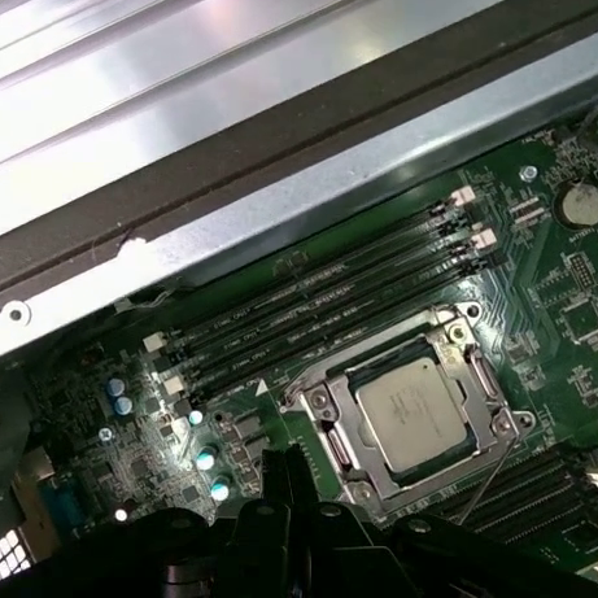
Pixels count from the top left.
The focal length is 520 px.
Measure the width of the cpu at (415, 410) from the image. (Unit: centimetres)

Roughly 3.7 cm.

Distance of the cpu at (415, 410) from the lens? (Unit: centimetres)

Roughly 22.6 cm.

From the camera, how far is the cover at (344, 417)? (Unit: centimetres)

Roughly 22.7 cm.

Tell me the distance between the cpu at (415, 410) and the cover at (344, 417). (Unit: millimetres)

Roughly 32 mm.

